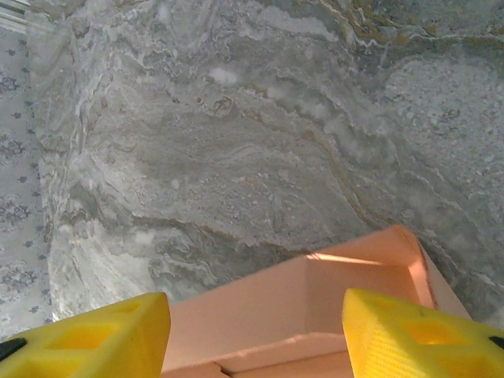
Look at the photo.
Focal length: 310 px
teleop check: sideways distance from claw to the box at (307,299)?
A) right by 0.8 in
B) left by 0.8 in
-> A) right by 0.8 in
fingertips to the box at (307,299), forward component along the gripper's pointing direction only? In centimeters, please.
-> 2.5 cm
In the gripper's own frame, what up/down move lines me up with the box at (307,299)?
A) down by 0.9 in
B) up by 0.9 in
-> A) down by 0.9 in
